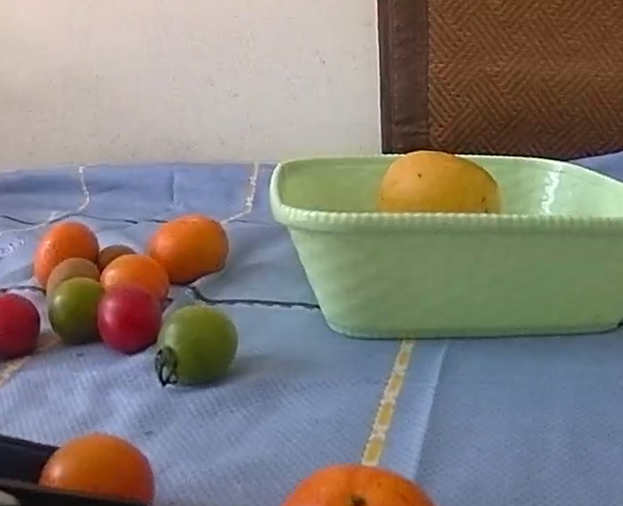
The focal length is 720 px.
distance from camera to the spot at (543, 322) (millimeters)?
Roughly 285 mm
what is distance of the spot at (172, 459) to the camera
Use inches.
Roughly 8.4 in
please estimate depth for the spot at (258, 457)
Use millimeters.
Roughly 213 mm
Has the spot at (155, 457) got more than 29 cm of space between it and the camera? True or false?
False
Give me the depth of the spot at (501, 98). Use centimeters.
Roughly 51.3 cm
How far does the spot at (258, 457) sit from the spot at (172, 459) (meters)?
Roughly 0.027 m
